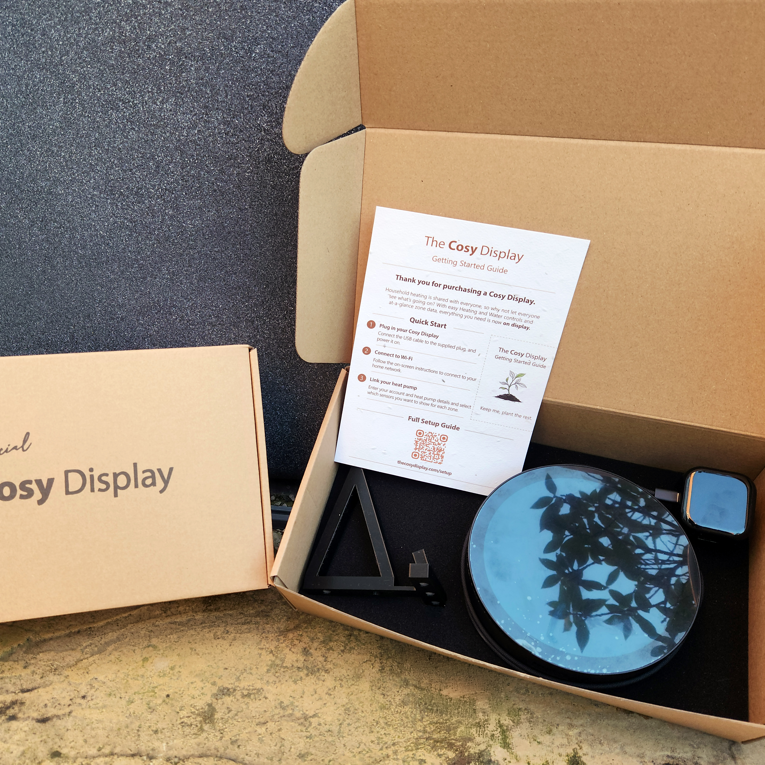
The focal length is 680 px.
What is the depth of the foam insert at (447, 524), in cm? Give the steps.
Edge pixels: (325, 504), (749, 610)
Actual span ≈ 34.6 cm
Span in the image = √((749 − 325)² + (610 − 504)²) = 437 px
Depth = focal length × actual span ÷ span in the image = 680 × 34.6 ÷ 437 = 53.8 cm
